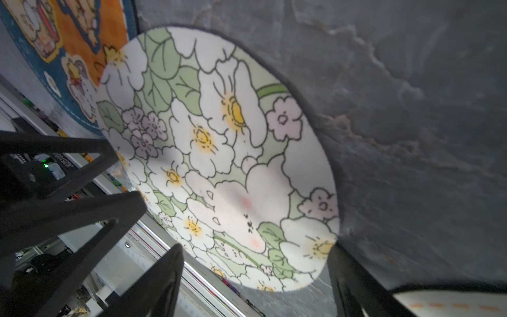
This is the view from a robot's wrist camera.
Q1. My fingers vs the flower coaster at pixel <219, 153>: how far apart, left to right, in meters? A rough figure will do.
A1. 0.02 meters to the left.

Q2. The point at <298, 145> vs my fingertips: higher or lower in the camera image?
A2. Higher.

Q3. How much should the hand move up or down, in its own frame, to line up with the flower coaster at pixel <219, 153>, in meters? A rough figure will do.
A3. 0.05 meters up.

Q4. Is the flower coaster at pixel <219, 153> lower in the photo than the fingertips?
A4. No.

